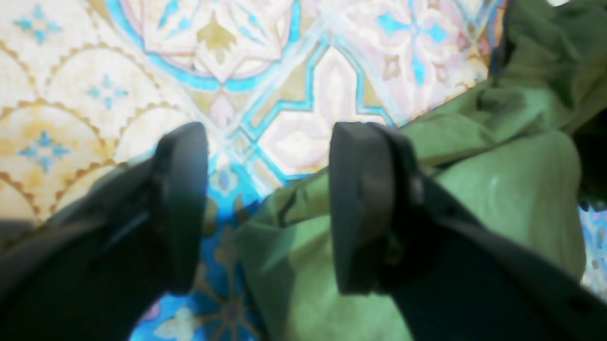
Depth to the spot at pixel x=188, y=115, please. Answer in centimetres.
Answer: 14.9
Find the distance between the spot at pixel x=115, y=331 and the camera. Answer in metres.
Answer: 0.081
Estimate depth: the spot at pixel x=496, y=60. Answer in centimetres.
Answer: 27.7
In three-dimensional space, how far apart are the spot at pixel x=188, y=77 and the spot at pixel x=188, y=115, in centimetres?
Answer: 1.4
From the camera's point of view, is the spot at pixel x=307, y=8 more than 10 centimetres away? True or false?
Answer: true
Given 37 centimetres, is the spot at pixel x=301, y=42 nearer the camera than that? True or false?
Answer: true
